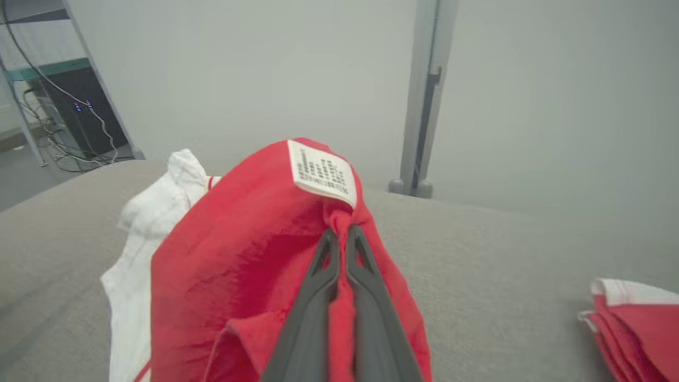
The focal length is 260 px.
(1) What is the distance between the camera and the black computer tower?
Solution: Approximately 1540 millimeters.
